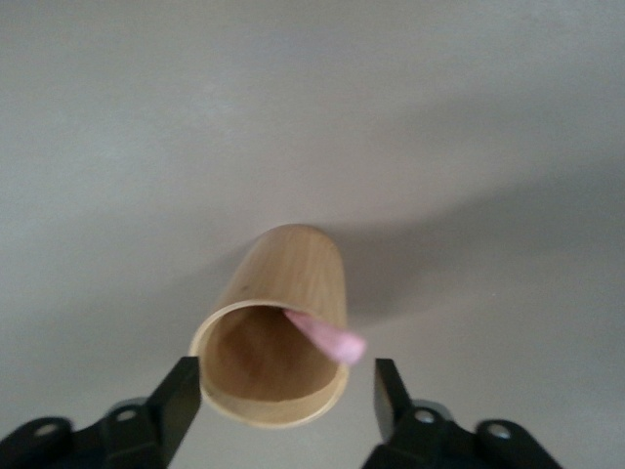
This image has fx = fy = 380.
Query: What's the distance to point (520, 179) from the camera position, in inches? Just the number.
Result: 11.1
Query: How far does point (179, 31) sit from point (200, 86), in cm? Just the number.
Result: 3.8
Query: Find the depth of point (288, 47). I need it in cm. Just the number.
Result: 26.2
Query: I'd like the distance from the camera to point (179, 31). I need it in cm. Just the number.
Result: 26.3
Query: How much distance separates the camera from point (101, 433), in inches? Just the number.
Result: 4.1
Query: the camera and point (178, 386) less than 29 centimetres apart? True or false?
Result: True
